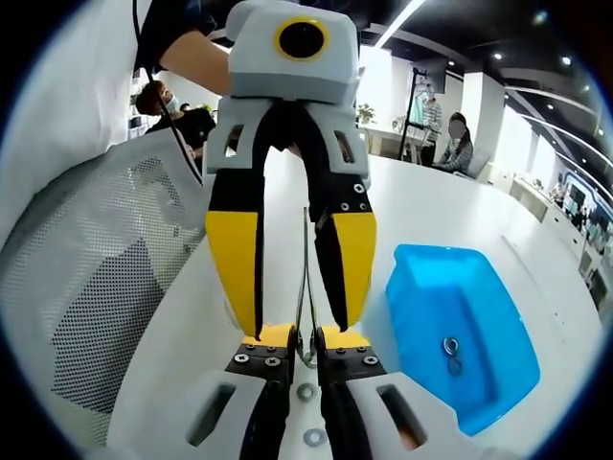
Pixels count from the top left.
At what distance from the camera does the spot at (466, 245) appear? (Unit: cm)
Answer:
26.1 centimetres
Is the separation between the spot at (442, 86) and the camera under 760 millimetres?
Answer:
No
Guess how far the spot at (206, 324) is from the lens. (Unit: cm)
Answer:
14.7 centimetres
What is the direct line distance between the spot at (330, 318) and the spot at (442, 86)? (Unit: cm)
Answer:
192.3 centimetres
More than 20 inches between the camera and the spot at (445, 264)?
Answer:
No
